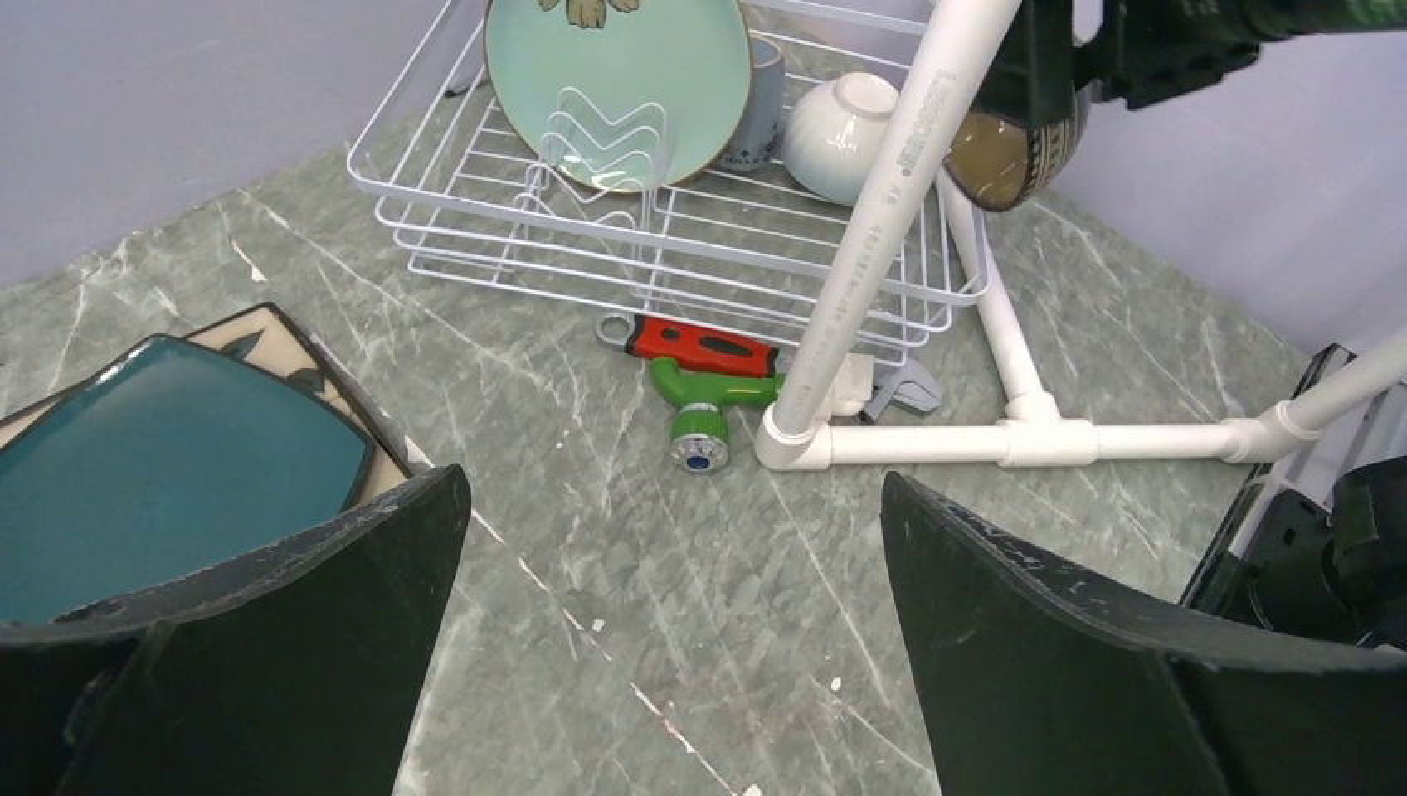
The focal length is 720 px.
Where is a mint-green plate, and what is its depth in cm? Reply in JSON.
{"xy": [618, 83], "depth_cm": 54.6}
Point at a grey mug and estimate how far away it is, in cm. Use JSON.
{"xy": [760, 108], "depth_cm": 56.7}
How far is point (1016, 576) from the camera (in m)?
0.090
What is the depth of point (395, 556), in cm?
11.4
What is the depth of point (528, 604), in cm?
41.7
